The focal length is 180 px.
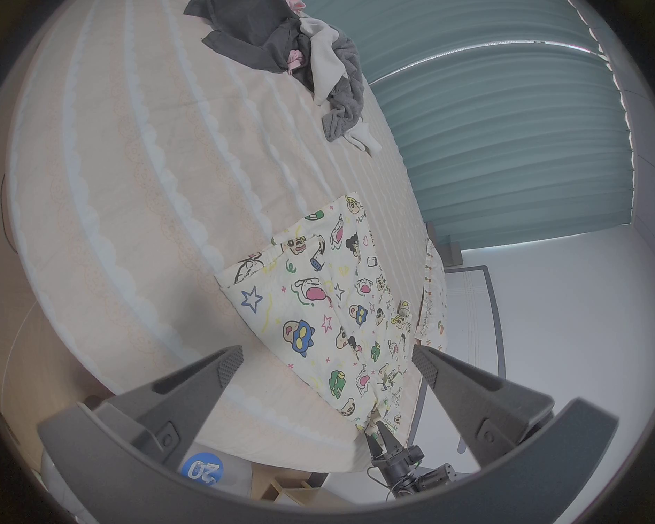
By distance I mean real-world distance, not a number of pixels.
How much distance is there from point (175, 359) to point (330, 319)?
198 millimetres

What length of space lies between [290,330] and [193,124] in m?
0.26

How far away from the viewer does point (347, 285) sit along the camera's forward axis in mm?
322

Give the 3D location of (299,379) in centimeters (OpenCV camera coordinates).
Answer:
(-3.7, 15.5, 21.2)

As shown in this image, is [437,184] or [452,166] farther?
[437,184]

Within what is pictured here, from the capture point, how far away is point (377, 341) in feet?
1.31

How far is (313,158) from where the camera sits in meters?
0.29

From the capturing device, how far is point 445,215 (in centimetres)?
145.0

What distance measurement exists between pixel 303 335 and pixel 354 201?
28.4 centimetres

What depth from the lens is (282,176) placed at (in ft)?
0.77

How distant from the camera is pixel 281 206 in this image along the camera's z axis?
23.0cm

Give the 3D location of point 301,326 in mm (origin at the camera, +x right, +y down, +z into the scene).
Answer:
(-33, 82, 220)

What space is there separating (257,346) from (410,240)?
0.80 metres

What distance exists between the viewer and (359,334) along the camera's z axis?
341mm

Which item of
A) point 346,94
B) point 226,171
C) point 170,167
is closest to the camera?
point 170,167

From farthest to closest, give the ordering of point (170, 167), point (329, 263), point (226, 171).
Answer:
point (329, 263) > point (226, 171) > point (170, 167)

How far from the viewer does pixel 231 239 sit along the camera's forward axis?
6.73 inches

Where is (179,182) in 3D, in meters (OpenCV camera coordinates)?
(-0.138, -0.074, 0.131)

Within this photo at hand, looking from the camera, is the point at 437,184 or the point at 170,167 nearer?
the point at 170,167

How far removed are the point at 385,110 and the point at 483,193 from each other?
1026 mm

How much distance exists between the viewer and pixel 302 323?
222 mm

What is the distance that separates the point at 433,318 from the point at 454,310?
54.6 cm

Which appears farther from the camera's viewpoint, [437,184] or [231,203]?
[437,184]
